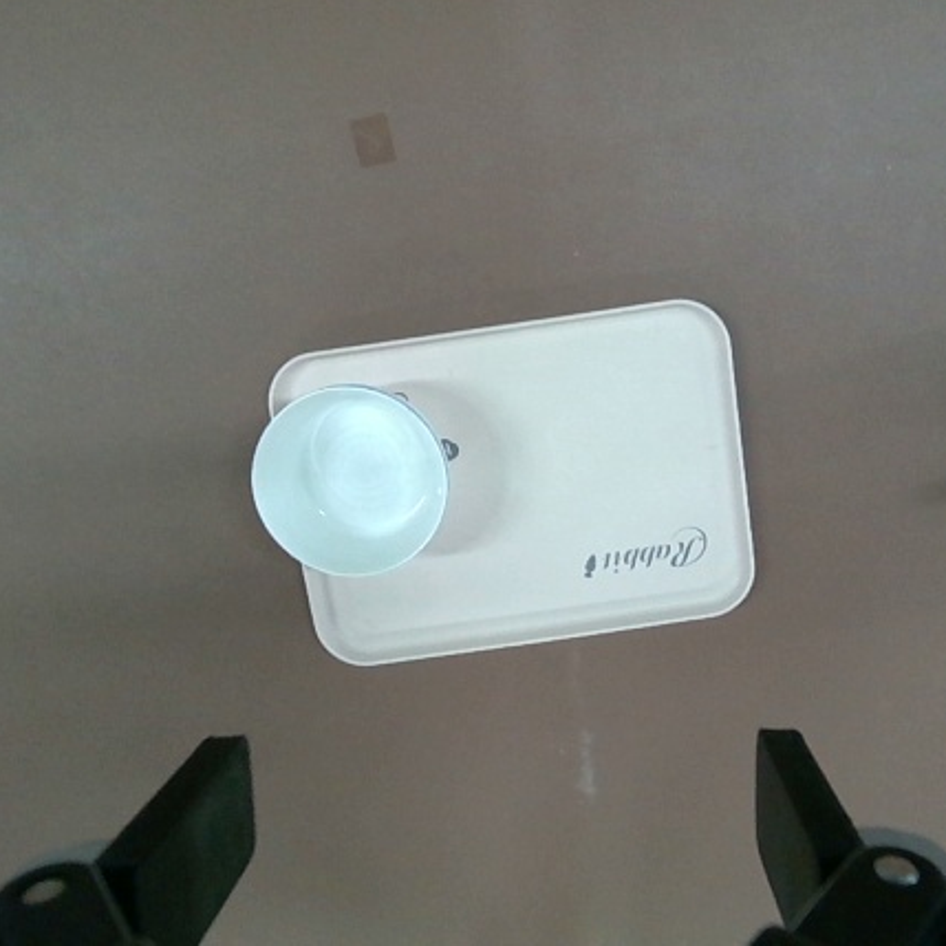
Operator: How much do the fingers need to go left or right to get in line with the white tray near [596, 506] in cm? Roughly is fine. Spell it out.
Robot: Right by three centimetres.
Operator: How much do the fingers need to go left or right to get in line with the light blue cup near [347, 461] in cm? Roughly is fine. Spell it out.
Robot: Left by thirteen centimetres.
Operator: How far is it, along the gripper's heading, from the fingertips to the white tray near [596, 506] in cm? Roughly is fine. Spell it out.
Robot: Forty-two centimetres.
Operator: Along the approach axis only, how far from the fingertips to the light blue cup near [347, 461] in cm? Roughly is fine. Spell it out.
Robot: Forty centimetres.
